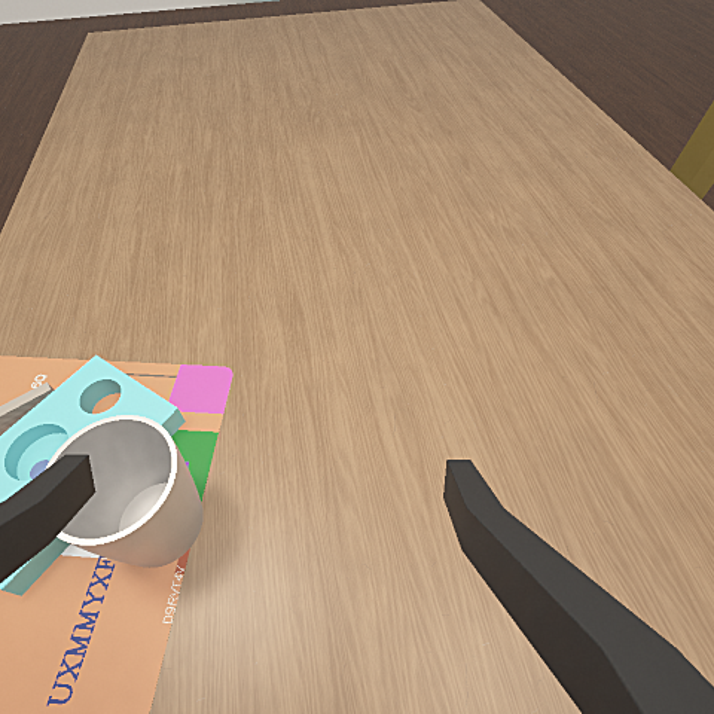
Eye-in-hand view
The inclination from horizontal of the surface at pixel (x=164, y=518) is 88 deg.
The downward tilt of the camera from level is 53 deg.
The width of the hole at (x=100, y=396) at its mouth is 4cm.
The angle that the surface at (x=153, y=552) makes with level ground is 85 deg.
